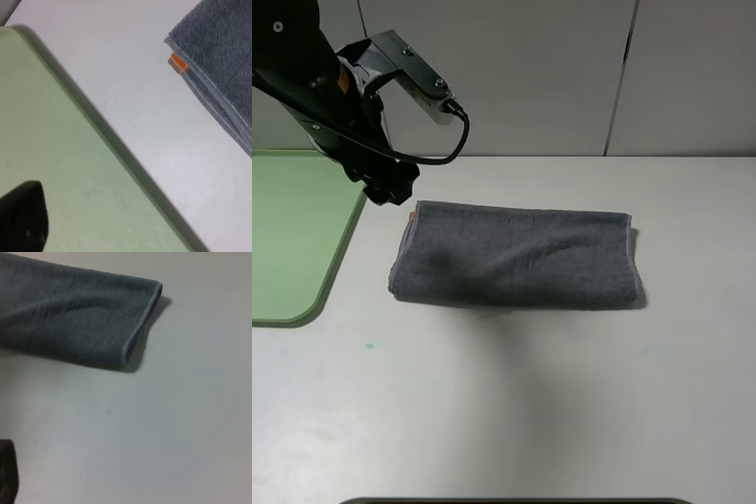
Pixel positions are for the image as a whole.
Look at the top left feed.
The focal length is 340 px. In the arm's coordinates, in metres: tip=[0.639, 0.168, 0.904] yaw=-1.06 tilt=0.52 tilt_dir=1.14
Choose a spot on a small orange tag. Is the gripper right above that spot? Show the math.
Small orange tag: at (177, 63)
Spot straight below the gripper: (244, 155)
Error right in the image ≈ -0.053 m
Error up in the image ≈ 0.077 m
Image right, in the arm's axes = (cos(yaw), sin(yaw)) = (cos(-1.06), sin(-1.06)) = (0.489, -0.872)
Image up, in the arm's axes = (-sin(yaw), cos(yaw)) = (0.872, 0.489)
Move = error right × image right + error up × image up = -0.053 × (0.489, -0.872) + 0.077 × (0.872, 0.489) = (0.041, 0.084) m
New position = tip + move = (0.639, 0.168) + (0.041, 0.084) = (0.680, 0.252) m
Distance to move = √(0.041² + 0.084²) = 0.093 m
Lined up (within 0.02 m)? 0.093 ≥ 0.02, so no
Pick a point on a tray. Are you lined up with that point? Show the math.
Tray: at (58, 150)
Spot straight below the gripper: (244, 155)
Error right in the image ≈ -0.183 m
Error up in the image ≈ 0.001 m
Image right, in the arm's axes = (cos(yaw), sin(yaw)) = (cos(-1.06), sin(-1.06)) = (0.489, -0.872)
Image up, in the arm's axes = (-sin(yaw), cos(yaw)) = (0.872, 0.489)
Move = error right × image right + error up × image up = -0.183 × (0.489, -0.872) + 0.001 × (0.872, 0.489) = (-0.089, 0.160) m
New position = tip + move = (0.639, 0.168) + (-0.089, 0.160) = (0.550, 0.328) m
Distance to move = √((-0.089)² + 0.160²) = 0.183 m
Lined up (within 0.02 m)? 0.183 ≥ 0.02, so no
